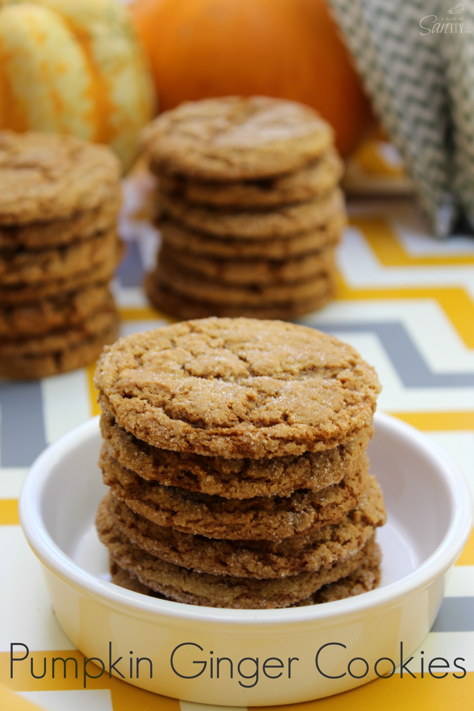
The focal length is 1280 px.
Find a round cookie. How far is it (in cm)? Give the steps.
Location: (237, 388)
Opposite edges: (94, 382), (378, 392)
Size in the image = √((378 − 94)² + (392 − 382)²) = 284 px
Physical size ≈ 7.4 cm
Depth = focal length × physical size ÷ size in the image = 1280 × 7.4 ÷ 284 = 33.4 cm
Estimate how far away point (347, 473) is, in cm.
33.8
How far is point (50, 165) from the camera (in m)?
0.49
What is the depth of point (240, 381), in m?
0.34
